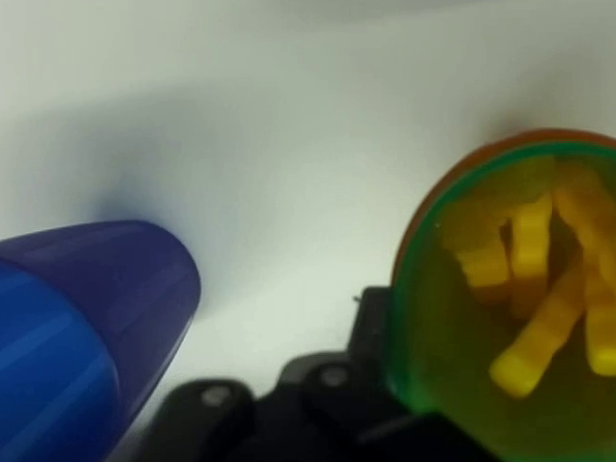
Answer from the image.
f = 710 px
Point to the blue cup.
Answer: column 151, row 293
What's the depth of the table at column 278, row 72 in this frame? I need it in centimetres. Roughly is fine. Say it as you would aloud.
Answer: twenty-six centimetres
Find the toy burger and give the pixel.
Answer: no toy burger in view
